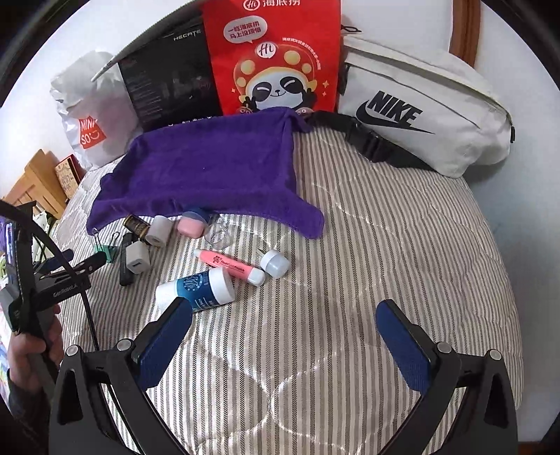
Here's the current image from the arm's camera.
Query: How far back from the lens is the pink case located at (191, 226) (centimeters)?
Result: 24.0 centimeters
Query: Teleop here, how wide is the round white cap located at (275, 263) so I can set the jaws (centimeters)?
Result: 2.8 centimeters
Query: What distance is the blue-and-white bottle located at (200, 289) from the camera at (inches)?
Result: 7.0 inches
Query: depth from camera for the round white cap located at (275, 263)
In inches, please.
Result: 8.0 inches
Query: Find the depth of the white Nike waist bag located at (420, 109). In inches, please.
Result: 9.4 inches
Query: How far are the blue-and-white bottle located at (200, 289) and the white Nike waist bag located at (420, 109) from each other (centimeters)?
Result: 38.0 centimeters
